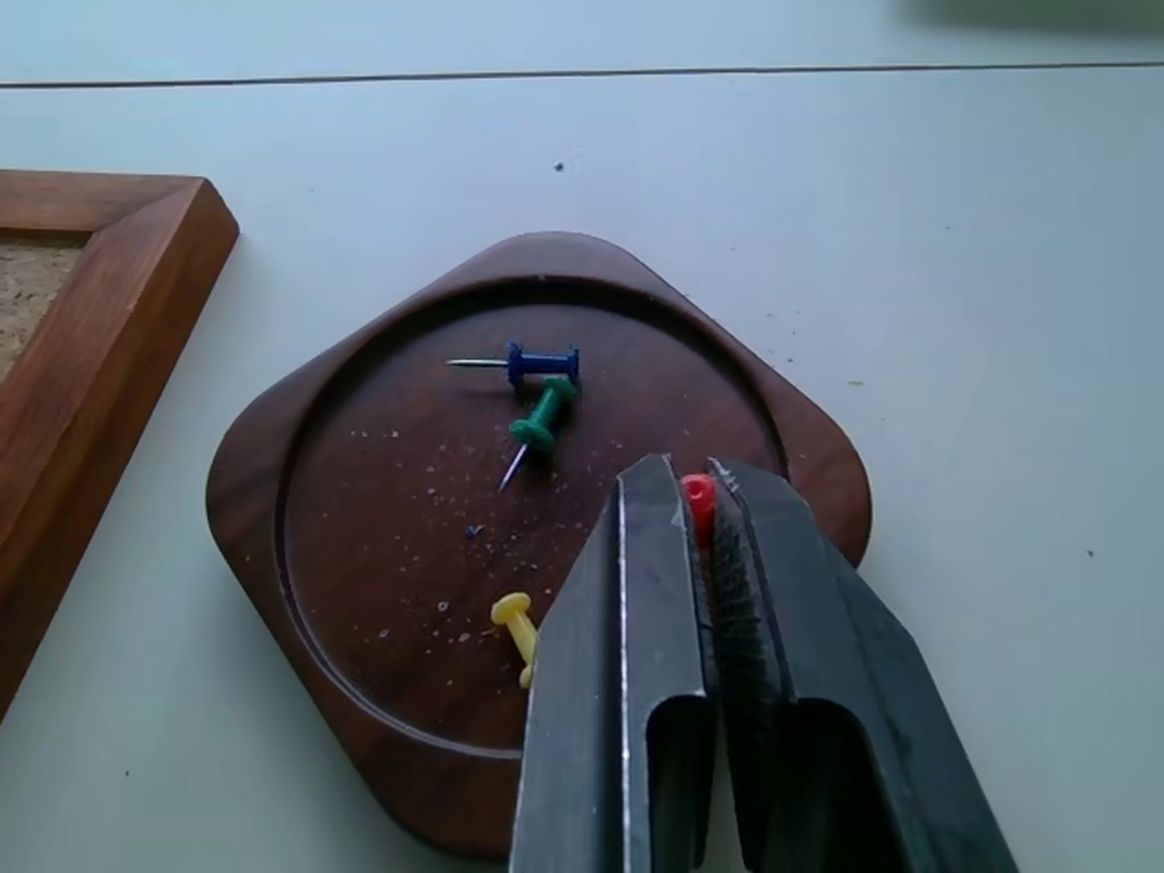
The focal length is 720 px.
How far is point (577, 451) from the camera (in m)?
0.129
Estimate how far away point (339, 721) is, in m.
0.103
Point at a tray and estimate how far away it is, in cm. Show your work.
Position in the image: (353, 473)
Opposite edges: (307, 687), (730, 336)
Size in pixels = √((730 − 307)² + (687 − 336)²) = 550 px
Physical size ≈ 9.4 cm
Depth = focal length × physical size ÷ size in pixels = 720 × 9.4 ÷ 550 = 12.3 cm
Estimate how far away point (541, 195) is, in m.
0.168
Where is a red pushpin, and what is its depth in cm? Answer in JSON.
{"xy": [701, 486], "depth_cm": 9.5}
